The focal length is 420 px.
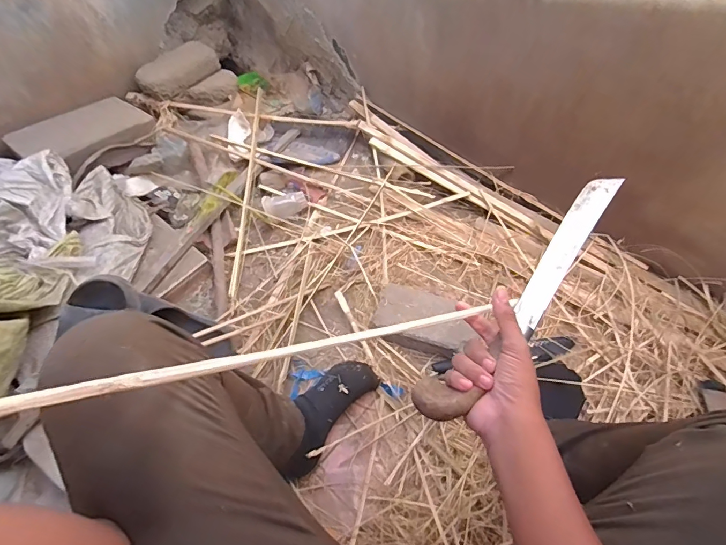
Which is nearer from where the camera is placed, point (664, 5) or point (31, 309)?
point (664, 5)

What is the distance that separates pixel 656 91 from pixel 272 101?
0.996 metres

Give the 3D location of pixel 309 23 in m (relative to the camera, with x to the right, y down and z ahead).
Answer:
(-0.130, -0.632, 1.095)

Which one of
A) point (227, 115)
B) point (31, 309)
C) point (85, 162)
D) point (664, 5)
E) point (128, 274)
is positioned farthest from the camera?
point (227, 115)

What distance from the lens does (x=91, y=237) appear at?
93.2 cm

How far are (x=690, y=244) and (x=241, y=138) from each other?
3.448ft

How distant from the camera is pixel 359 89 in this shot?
44.15 inches

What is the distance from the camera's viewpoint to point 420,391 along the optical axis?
0.438 m

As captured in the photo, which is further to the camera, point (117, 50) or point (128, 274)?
point (117, 50)

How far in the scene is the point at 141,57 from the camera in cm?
116.5

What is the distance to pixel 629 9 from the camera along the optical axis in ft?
1.878

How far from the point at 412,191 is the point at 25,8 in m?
0.913

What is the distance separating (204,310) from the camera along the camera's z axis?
962 millimetres

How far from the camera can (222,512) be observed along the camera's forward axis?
0.382 meters

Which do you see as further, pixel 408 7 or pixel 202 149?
pixel 202 149

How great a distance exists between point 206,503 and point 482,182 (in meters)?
0.856

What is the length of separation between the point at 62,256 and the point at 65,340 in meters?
0.563

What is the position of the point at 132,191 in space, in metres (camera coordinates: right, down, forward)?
(-0.541, -0.192, 1.067)

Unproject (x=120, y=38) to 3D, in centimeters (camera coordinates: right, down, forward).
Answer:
(-59.0, -57.8, 111.2)

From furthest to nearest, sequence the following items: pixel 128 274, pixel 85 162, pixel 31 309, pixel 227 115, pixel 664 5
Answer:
pixel 227 115
pixel 85 162
pixel 128 274
pixel 31 309
pixel 664 5

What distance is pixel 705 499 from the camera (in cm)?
29.9

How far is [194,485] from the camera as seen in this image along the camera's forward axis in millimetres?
380

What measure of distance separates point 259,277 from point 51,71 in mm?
690
